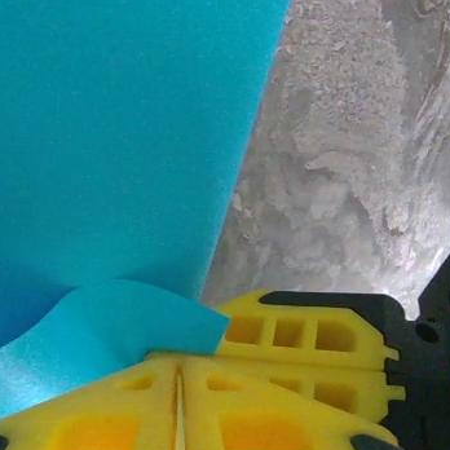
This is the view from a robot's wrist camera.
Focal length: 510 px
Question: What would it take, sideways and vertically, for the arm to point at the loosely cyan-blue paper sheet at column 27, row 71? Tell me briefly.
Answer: Just 1.1 in to the left and 2.1 in up.

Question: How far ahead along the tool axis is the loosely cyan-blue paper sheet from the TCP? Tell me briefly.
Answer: Close to 0.8 in.

